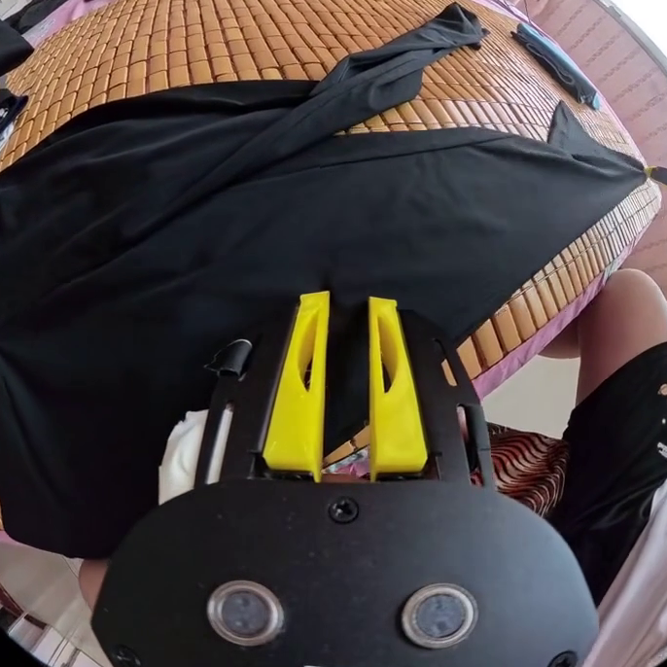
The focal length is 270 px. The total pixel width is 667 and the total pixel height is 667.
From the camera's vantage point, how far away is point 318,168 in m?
0.190

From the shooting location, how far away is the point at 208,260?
0.173 m

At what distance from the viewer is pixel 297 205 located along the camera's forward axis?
18.7 centimetres

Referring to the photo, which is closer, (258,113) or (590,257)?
(258,113)

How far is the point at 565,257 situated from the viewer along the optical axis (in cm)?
24.9

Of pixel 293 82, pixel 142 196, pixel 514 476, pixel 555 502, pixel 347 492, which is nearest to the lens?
pixel 347 492

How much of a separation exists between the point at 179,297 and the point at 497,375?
27.8 cm

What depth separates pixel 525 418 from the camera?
906mm

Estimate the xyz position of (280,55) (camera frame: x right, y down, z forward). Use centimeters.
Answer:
(-7.3, -32.7, 21.5)

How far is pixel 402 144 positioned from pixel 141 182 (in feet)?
0.739

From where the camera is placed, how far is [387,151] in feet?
0.667

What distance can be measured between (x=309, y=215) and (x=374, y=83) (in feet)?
0.584

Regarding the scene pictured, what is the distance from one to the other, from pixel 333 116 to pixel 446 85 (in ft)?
0.747

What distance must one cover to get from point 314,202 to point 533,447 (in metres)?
0.447

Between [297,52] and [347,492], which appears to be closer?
[347,492]

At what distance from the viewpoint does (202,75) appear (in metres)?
0.193

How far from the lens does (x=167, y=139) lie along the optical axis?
0.553 feet

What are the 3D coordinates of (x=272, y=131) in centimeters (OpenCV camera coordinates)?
(-5.2, -15.7, 17.6)

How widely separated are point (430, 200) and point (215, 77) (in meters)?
0.272

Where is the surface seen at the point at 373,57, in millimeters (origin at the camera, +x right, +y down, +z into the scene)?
(41, -317, 210)

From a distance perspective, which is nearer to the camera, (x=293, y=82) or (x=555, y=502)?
(x=293, y=82)

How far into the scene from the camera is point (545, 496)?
0.242 meters

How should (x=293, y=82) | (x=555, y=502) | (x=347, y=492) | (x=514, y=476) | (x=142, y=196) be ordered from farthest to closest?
(x=514, y=476) → (x=555, y=502) → (x=293, y=82) → (x=142, y=196) → (x=347, y=492)
